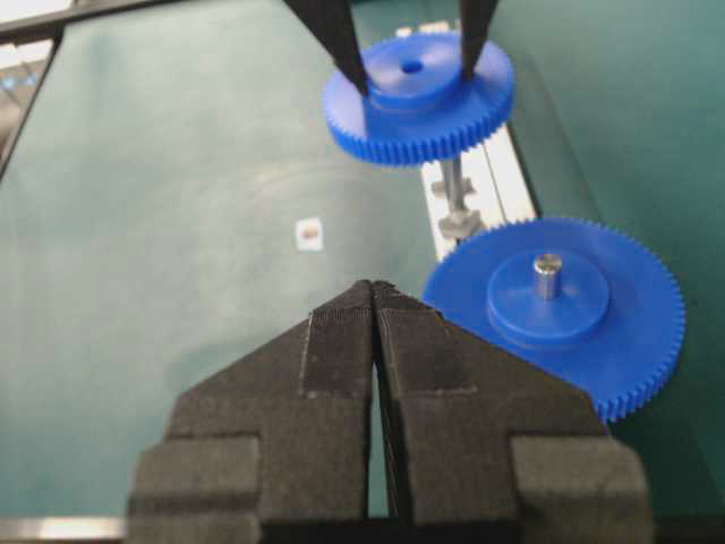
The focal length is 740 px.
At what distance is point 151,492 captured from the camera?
3.08 inches

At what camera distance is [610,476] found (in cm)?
7.7

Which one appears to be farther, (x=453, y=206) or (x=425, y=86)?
(x=453, y=206)

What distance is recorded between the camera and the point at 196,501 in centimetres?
7.8

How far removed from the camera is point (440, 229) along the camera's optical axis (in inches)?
16.96

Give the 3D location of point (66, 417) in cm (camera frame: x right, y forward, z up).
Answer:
(-16.7, 42.1, -7.7)

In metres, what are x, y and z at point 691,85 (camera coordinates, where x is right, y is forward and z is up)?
(0.236, 0.522, 0.140)

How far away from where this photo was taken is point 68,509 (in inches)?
14.97

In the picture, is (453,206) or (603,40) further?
(603,40)

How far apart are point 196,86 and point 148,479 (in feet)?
1.996

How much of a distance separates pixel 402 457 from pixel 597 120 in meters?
0.477

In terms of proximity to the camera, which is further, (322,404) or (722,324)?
(722,324)

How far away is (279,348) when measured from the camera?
11.2cm

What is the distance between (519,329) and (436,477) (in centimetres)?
25.8

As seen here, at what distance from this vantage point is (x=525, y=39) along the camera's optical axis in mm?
600

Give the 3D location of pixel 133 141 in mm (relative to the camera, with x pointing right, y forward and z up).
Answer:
(-185, 603, 116)

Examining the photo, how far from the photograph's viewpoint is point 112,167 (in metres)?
0.583

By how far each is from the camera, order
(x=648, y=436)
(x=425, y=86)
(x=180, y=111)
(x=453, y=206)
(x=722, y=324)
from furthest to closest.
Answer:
(x=180, y=111) > (x=453, y=206) > (x=722, y=324) > (x=648, y=436) > (x=425, y=86)

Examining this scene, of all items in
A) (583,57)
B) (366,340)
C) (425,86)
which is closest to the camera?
(366,340)

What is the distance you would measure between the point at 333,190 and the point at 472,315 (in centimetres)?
19.5

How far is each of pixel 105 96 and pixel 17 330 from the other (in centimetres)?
27.0

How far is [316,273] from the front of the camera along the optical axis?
0.463m

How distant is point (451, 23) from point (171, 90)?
0.823ft
